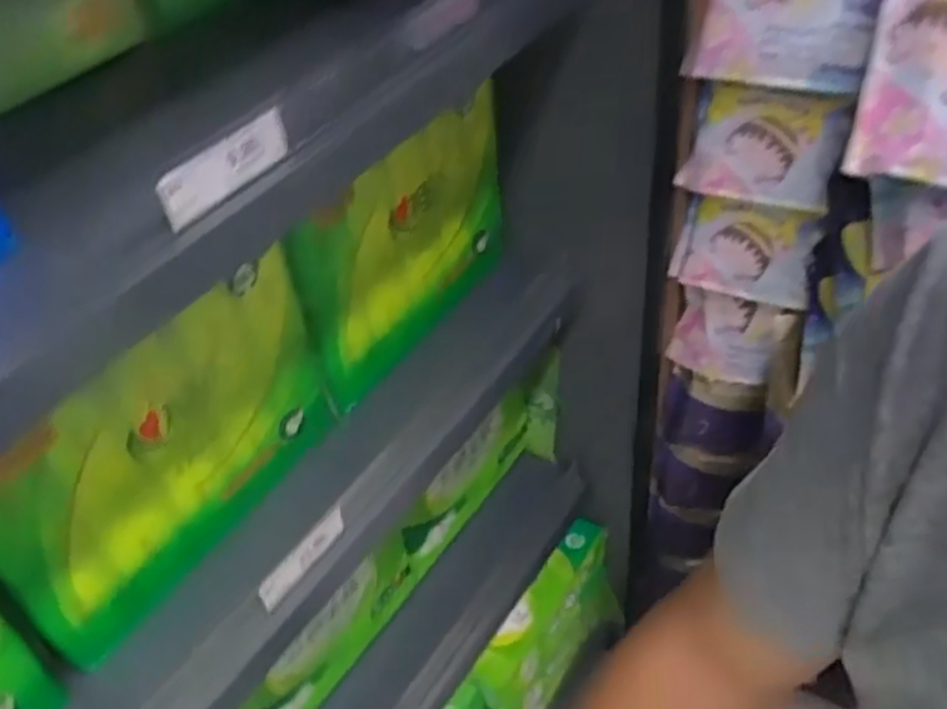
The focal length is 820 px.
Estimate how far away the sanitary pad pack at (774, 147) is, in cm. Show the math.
Endpoints: (696, 134), (841, 155)
Actual span ≈ 14.2 cm
Span in pixels = sqrt((841 - 696)^2 + (155 - 134)^2) = 147 px
Depth = focal length * actual span / span in pixels = 820 * 14.2 / 147 = 79.2 cm
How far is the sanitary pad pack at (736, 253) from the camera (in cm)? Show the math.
Endpoints: (680, 235), (809, 263)
Actual span ≈ 14.1 cm
Span in pixels = sqrt((809 - 680)^2 + (263 - 235)^2) = 132 px
Depth = focal length * actual span / span in pixels = 820 * 14.1 / 132 = 87.6 cm
